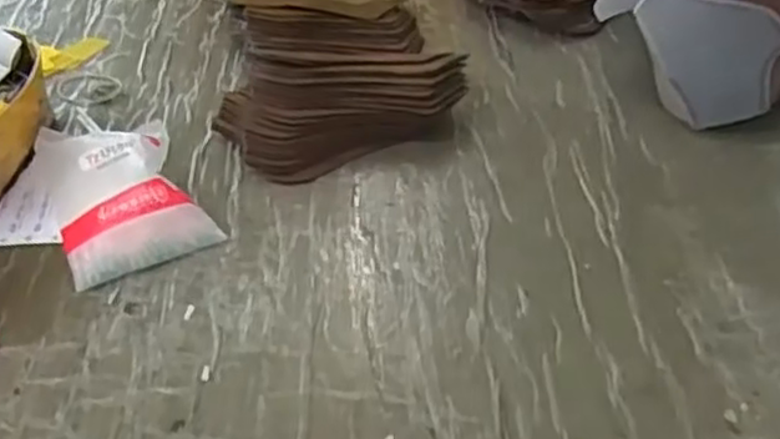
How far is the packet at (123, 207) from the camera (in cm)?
69.2
